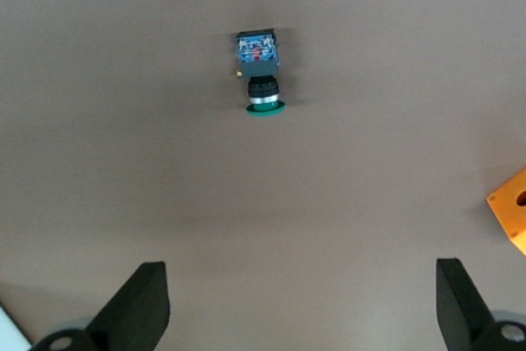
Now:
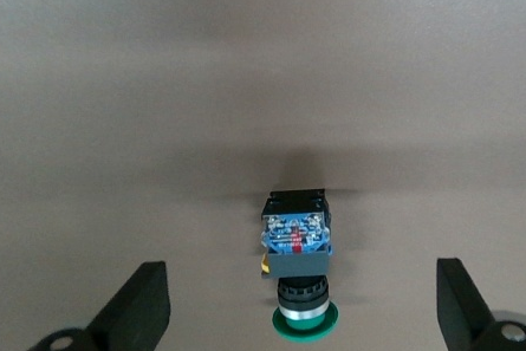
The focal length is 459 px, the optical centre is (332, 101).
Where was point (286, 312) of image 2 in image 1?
[253, 99]
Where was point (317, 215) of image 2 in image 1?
[268, 37]
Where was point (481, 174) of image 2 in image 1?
[368, 14]
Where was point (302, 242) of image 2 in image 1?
[259, 54]
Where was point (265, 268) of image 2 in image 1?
[239, 73]
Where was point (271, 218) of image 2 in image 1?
[240, 39]
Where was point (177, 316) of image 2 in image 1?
[188, 118]
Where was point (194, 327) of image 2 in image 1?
[199, 125]
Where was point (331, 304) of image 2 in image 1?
[282, 101]
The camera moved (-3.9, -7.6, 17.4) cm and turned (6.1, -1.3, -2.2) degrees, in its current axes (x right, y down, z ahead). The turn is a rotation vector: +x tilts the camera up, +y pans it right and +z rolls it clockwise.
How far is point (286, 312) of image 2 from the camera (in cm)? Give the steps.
In image 1: (253, 99)
Lens distortion: small
With the camera's turn undone = (253, 99) rotated by (-6.1, 1.3, 2.2) degrees = (263, 145)
Disparity in y = 145 - 312 = -167 px
Pixels from centre = 145 - 101 = 44 px
Depth = (focal length × move down - pixels from centre × move ahead) / disparity = (459 × (-7.6) - 44 × 17.4) / (-167) = (-3488.4 - 765.6) / (-167) = -4254 / (-167) = 25.5 cm
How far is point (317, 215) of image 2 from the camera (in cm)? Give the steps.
In image 1: (268, 37)
Lens distortion: small
With the camera's turn undone = (268, 37) rotated by (-6.1, 1.3, 2.2) degrees = (281, 84)
Disparity in y = 84 - 215 = -131 px
Pixels from centre = 84 - 101 = -17 px
Depth = (focal length × move down - pixels from centre × move ahead) / disparity = (459 × (-7.6) - (-17) × 17.4) / (-131) = (-3488.4 - (-295.8)) / (-131) = -3192.6 / (-131) = 24.4 cm
